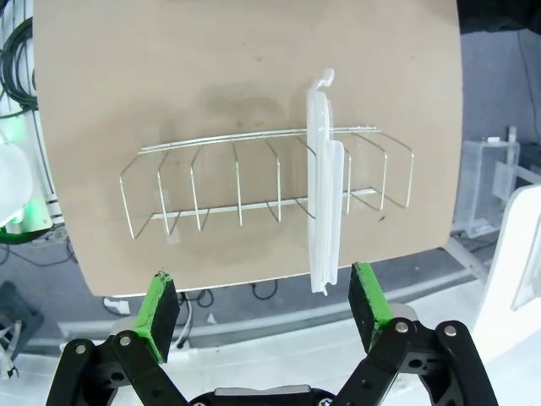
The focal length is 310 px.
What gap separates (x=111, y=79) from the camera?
0.31 metres

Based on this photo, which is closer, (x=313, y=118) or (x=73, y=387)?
(x=73, y=387)

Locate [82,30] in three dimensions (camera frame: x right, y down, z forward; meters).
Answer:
(-0.229, -0.219, 0.279)

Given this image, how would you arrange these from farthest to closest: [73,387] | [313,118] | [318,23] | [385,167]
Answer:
1. [385,167]
2. [318,23]
3. [313,118]
4. [73,387]

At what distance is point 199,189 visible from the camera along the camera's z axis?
380 millimetres

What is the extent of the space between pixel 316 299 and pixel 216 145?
1416 millimetres

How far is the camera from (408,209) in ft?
1.44

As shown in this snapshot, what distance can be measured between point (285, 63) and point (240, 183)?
158mm

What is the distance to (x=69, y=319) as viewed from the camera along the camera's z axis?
143.5 centimetres

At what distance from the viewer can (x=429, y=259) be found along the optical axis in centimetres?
165.7

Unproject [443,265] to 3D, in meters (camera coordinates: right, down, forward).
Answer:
(1.082, 0.345, 1.702)

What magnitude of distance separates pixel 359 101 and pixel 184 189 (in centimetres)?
25.0

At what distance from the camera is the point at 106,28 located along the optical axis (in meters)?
0.29

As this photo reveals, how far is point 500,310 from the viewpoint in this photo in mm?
612

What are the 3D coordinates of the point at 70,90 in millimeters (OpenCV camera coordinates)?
(-247, -148, 305)

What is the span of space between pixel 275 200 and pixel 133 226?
0.633ft

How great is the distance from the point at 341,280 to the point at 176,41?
4.902ft

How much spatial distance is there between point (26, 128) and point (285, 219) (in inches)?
19.15

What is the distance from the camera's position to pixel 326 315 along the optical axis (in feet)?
5.43

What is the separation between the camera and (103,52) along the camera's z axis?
0.30 metres

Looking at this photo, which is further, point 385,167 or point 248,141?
point 385,167

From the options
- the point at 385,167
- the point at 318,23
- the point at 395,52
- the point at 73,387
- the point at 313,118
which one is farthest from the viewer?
the point at 385,167

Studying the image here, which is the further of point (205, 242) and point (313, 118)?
point (205, 242)
